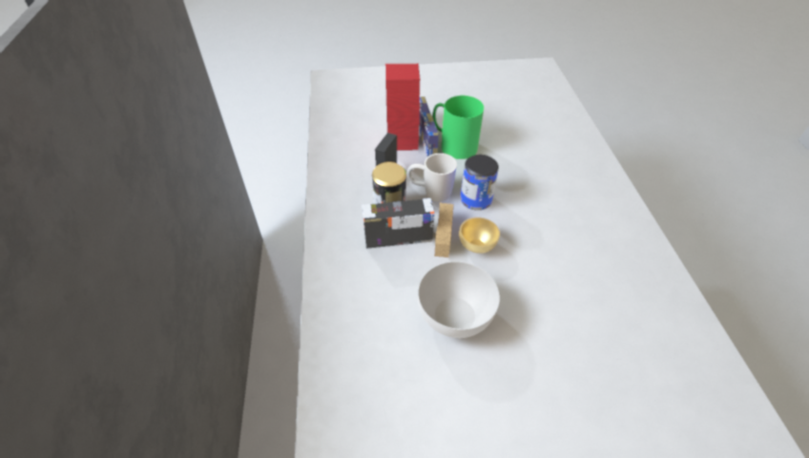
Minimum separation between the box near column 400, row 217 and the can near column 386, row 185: 1 in
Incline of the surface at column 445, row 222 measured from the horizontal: 0°
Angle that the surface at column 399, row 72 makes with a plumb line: 90°
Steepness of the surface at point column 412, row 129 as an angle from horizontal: 90°
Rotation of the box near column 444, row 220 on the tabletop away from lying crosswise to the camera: 82°
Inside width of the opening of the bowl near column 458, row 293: 6 in
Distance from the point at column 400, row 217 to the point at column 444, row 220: 4 in
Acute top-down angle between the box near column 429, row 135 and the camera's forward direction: 10°
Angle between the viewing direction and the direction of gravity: 42°
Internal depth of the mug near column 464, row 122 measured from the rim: 5 in
